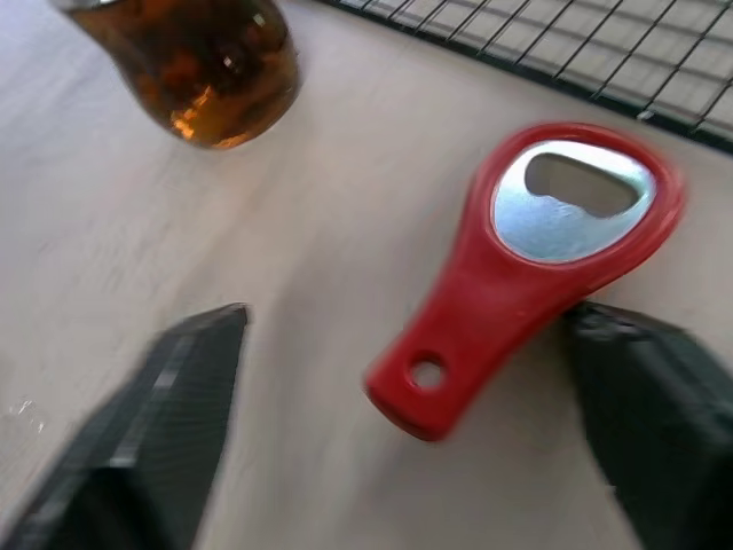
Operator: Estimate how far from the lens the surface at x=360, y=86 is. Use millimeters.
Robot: 141 mm
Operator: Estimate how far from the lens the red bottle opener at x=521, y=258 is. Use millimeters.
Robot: 90 mm
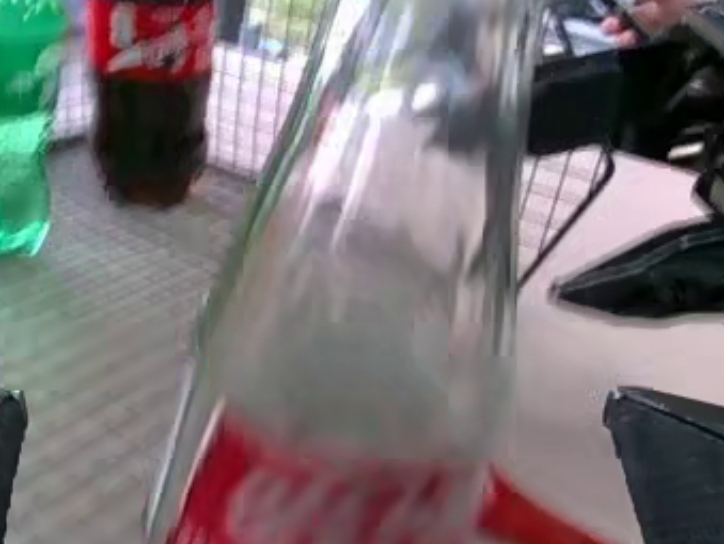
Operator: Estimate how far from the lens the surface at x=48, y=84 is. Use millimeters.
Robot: 316 mm
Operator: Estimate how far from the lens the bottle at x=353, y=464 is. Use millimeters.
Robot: 116 mm
